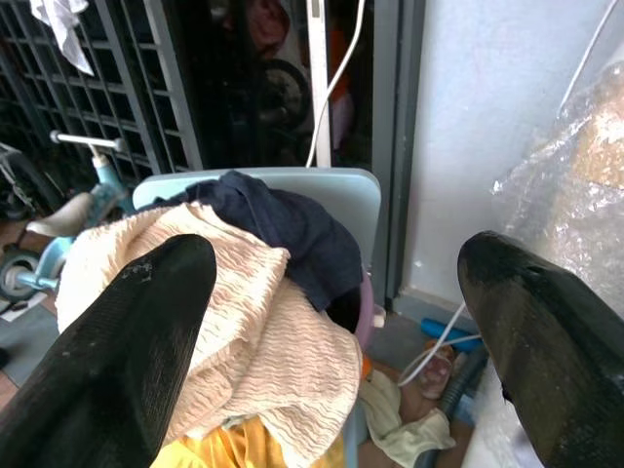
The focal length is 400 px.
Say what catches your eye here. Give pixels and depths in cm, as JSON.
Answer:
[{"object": "navy garment", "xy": [293, 224], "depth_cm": 37.0}, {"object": "cream cloth", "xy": [254, 323], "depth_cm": 28.4}]

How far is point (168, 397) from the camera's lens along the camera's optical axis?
73 millimetres

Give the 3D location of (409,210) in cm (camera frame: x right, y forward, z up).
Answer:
(21.1, 88.1, 5.3)

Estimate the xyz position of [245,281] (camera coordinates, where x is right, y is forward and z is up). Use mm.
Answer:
(-54, 310, -37)

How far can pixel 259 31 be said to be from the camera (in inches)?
39.55

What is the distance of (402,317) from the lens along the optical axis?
41.40 inches

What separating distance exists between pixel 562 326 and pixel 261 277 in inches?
10.37

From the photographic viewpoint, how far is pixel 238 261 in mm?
325

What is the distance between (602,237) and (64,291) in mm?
376

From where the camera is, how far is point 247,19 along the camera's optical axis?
1.003 meters

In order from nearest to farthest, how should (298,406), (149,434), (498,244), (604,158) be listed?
(149,434)
(498,244)
(604,158)
(298,406)

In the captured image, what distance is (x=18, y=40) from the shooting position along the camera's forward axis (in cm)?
136.6

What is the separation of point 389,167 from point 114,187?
0.966 m

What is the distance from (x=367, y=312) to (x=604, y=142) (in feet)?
0.777

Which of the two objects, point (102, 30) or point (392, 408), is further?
point (102, 30)

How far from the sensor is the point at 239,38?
104.9cm

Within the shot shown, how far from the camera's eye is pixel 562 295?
0.068 metres

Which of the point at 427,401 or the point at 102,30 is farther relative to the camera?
the point at 102,30
